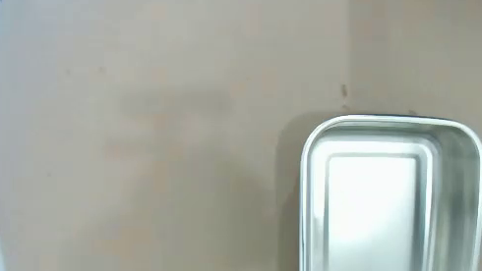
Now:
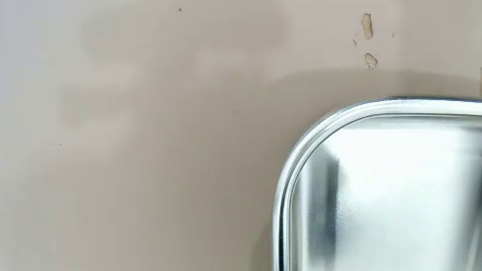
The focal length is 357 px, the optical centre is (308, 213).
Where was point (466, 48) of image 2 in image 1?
[404, 98]
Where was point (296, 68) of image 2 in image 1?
[311, 111]
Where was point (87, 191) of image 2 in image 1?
[186, 175]
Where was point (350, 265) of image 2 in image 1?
[341, 223]
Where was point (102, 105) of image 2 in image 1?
[203, 125]
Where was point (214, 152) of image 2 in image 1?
[266, 155]
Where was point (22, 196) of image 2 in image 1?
[136, 177]
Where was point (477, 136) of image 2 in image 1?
[412, 147]
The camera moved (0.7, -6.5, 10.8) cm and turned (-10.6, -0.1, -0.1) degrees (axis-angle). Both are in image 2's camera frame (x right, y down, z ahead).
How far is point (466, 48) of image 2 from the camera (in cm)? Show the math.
Match in image 1: (404, 98)
Lens distortion: too large to triangulate
Depth by eye: about 13.1 cm
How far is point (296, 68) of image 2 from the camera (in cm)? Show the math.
Match in image 1: (311, 111)
Lens distortion: too large to triangulate
Depth by eye: about 12.8 cm
